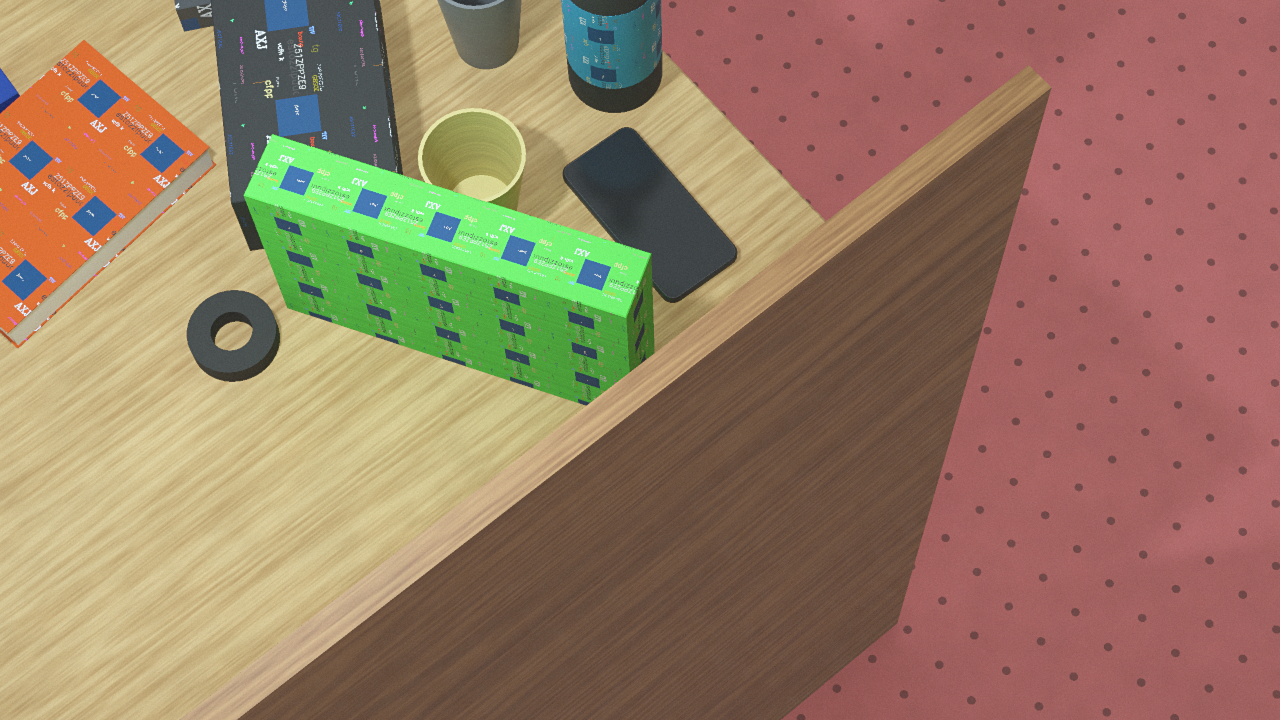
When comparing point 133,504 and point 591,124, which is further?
point 591,124

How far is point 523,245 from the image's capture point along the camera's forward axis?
163.9cm

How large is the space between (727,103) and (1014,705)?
29.87 inches

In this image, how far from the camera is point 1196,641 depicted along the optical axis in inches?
97.23

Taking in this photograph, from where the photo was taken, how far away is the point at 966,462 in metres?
2.55

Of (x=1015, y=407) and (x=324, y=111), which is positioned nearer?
(x=324, y=111)

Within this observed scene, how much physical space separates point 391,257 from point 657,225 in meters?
0.27

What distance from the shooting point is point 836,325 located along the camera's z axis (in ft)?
4.91

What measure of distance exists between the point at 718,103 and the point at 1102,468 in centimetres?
60.1

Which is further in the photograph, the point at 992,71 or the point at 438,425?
the point at 992,71

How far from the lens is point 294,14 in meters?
1.84

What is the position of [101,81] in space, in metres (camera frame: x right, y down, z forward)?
(-0.426, -0.220, 1.885)

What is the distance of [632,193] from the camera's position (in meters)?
1.86

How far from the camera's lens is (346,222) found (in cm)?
164.9

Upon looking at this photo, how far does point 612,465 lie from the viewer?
55.15 inches

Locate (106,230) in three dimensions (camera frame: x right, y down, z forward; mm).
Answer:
(-411, -100, 1835)

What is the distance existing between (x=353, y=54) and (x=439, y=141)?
9.6 cm

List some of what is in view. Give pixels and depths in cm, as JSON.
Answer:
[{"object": "book", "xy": [82, 182], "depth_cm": 185.1}, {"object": "cup", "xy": [475, 156], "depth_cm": 185.5}]
